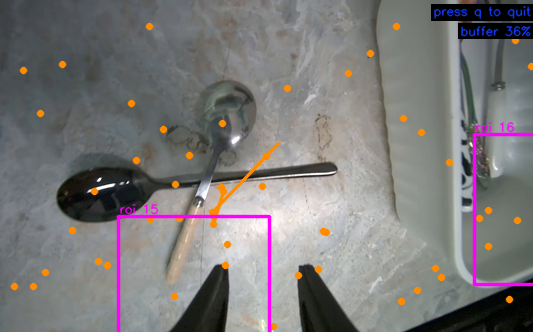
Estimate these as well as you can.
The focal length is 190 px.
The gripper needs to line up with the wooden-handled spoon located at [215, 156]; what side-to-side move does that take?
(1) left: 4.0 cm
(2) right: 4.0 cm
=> 1
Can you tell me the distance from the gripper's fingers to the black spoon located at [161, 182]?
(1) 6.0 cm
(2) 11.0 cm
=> 2
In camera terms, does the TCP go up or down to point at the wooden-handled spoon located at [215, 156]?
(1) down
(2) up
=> 2
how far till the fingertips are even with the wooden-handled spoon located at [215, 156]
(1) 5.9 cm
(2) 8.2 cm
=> 2
